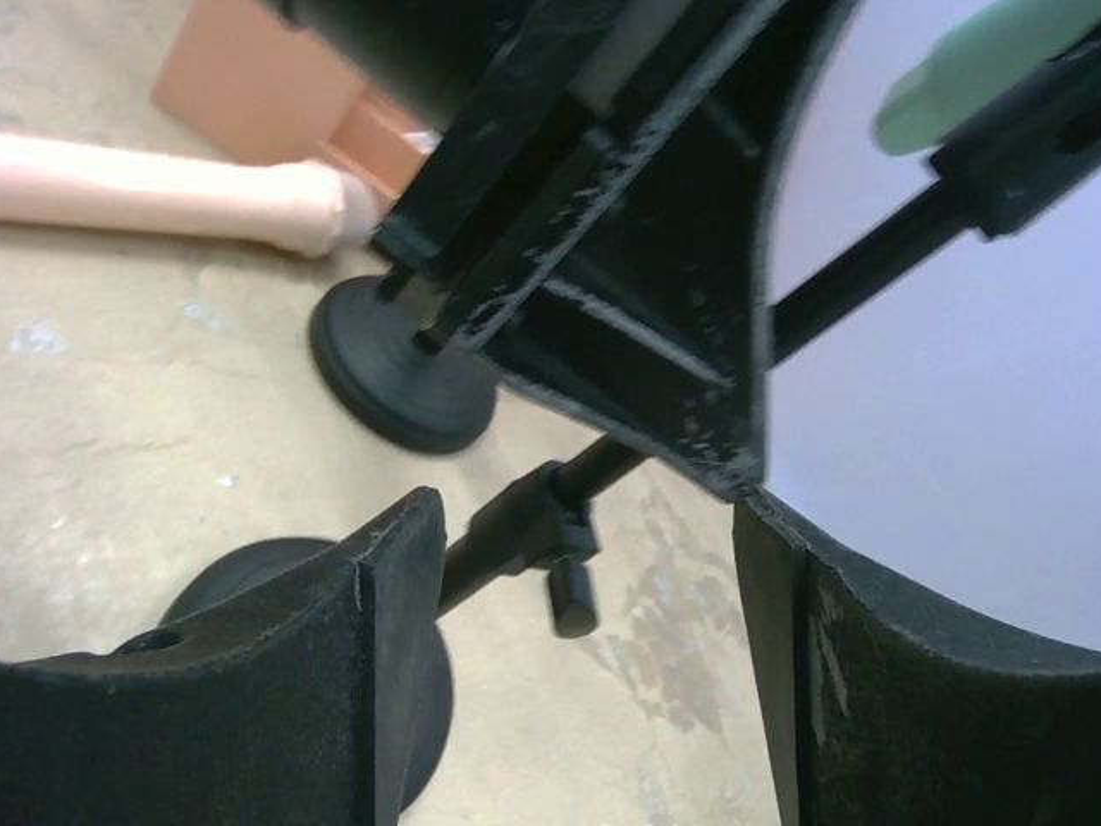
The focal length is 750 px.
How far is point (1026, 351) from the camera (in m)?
0.596
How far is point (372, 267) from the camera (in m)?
0.446
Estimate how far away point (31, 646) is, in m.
0.223
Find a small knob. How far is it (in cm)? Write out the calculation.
Position in the image: (570, 584)
Endpoints: (565, 560), (578, 637)
Span in pixels = sqrt((578 - 565)^2 + (637 - 560)^2) = 78 px
True span ≈ 1.9 cm
Depth = focal length * true span / span in pixels = 750 * 1.9 / 78 = 18.3 cm
